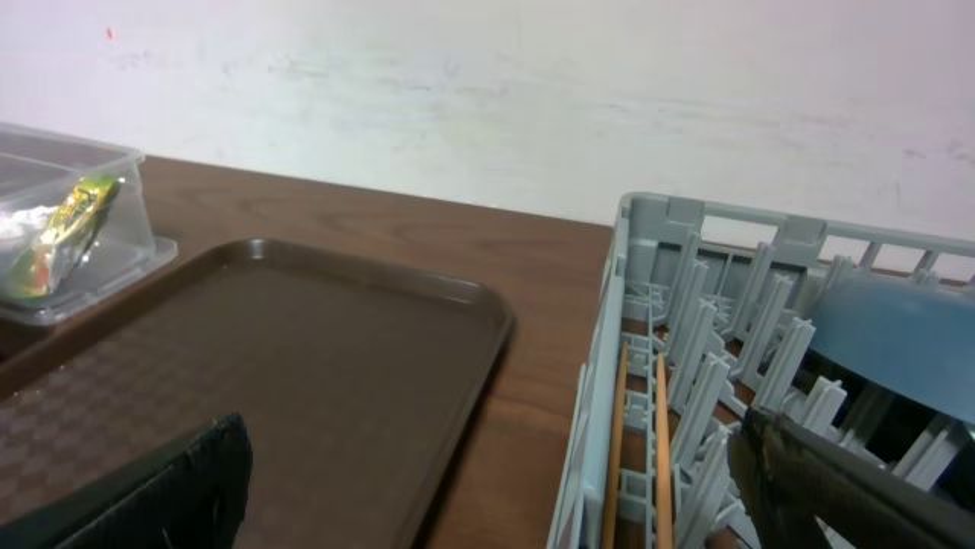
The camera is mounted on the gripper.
Where does the brown serving tray at [340, 345] sit laterally compared with the fingertips, in cm?
=> For the brown serving tray at [340, 345]: 11.1 centimetres to the left.
How far ahead along the tool axis is the brown serving tray at [340, 345] from the TCP, in cm?
=> About 24.8 centimetres along the axis.
